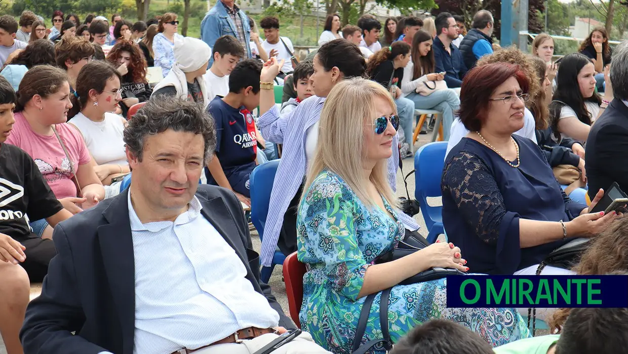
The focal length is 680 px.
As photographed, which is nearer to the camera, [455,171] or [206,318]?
[206,318]

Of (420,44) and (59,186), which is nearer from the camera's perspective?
(59,186)

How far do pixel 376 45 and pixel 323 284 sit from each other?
10.8 m

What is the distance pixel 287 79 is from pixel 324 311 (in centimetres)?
514

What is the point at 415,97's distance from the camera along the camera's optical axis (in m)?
9.35

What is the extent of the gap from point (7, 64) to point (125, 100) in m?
1.26

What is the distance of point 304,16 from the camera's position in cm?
2252

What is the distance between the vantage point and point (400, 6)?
2392cm

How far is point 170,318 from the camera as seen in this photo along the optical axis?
2.17 meters

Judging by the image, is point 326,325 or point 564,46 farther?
point 564,46

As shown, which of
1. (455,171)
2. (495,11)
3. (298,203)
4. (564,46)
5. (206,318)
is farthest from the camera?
(495,11)

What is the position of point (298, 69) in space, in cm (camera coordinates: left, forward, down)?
(14, 605, -96)

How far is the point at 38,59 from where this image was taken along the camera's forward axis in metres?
6.88

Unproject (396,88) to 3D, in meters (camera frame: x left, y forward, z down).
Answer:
(-1.07, 8.87, -1.15)

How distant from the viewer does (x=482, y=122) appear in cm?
329

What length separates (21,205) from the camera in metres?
3.19

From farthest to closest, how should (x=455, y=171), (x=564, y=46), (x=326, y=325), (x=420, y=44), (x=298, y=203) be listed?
(x=564, y=46) → (x=420, y=44) → (x=298, y=203) → (x=455, y=171) → (x=326, y=325)

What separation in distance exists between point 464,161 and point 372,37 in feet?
32.4

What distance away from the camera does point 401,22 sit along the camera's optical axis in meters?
12.0

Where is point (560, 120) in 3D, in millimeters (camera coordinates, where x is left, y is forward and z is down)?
(-1907, 5250, -432)

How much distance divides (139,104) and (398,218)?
4085mm

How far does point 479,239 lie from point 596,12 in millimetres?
13364

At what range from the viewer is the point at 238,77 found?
5.03m
